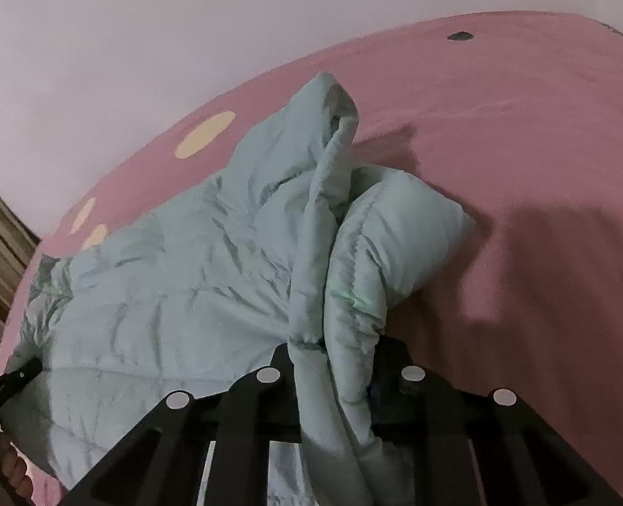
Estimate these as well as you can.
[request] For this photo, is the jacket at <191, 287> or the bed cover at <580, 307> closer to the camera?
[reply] the bed cover
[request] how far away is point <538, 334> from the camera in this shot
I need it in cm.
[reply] ~9.9cm
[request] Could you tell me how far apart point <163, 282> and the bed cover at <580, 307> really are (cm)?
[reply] ~26.4cm
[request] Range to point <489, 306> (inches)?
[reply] ~4.6in
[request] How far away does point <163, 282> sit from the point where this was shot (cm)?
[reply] ~21.0cm
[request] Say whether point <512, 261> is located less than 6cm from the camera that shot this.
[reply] no
